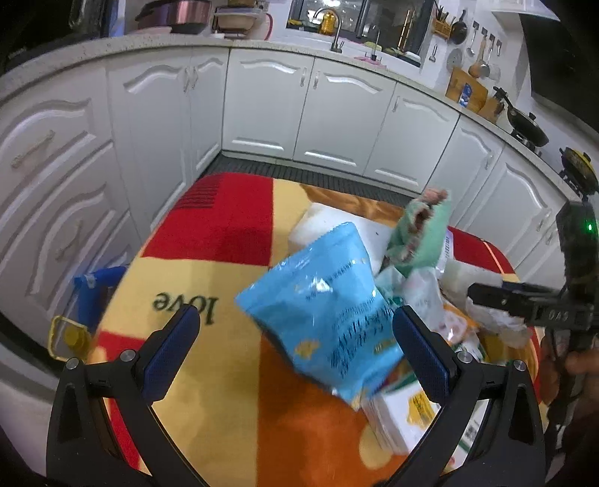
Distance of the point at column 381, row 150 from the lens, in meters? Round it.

It's about 1.26 meters away.

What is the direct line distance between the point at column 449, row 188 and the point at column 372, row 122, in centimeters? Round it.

It's about 60 centimeters.

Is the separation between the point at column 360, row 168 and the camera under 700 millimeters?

no

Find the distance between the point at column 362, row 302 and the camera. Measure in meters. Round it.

0.12 meters.

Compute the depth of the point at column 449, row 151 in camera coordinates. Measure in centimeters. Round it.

The depth is 112 centimeters.

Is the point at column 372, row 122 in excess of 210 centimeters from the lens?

no

